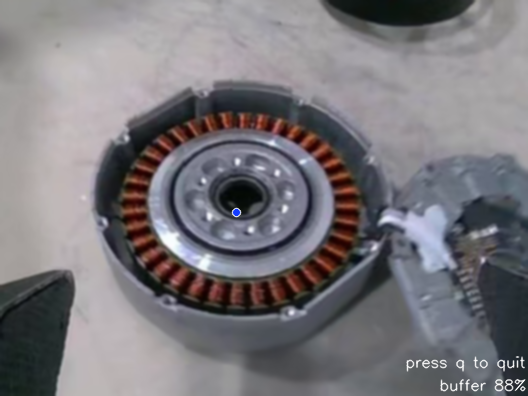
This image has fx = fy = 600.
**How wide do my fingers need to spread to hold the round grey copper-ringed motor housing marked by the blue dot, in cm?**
9.3 cm

